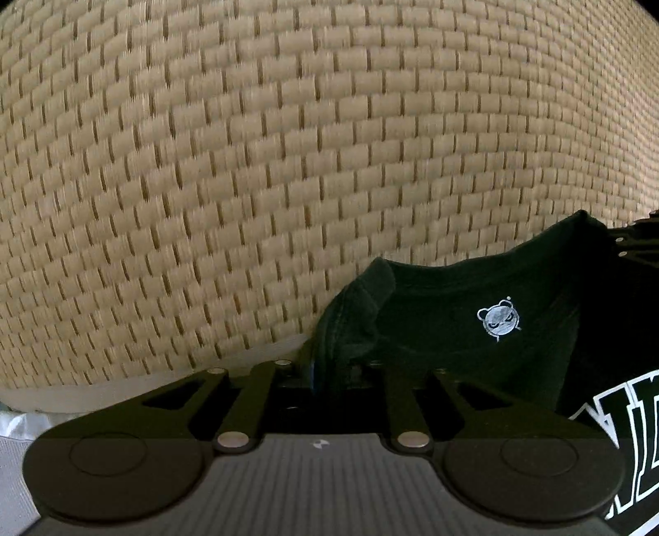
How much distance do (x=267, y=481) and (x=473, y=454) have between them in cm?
4.0

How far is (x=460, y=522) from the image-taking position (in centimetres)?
3.4

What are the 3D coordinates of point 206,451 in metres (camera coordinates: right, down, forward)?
(-0.026, 0.037, 0.053)

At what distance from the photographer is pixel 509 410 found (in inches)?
2.45

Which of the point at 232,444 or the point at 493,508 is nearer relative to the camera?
the point at 493,508

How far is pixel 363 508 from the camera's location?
40mm

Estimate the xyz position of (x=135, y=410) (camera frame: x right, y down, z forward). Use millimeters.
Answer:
(-50, 34, 60)

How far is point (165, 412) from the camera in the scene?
0.063 metres

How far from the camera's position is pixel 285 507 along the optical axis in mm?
40

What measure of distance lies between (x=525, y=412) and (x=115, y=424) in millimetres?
101

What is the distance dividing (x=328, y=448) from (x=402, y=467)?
0.016 meters

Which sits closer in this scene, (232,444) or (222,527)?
(222,527)

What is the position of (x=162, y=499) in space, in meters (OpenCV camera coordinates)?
(-0.029, 0.038, 0.036)

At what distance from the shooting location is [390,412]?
6.9 cm

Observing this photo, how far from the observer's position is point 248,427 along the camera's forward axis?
0.062 m

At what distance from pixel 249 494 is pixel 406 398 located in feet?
0.158

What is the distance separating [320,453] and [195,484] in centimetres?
2.6

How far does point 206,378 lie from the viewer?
0.085m

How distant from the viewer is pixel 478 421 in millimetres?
60
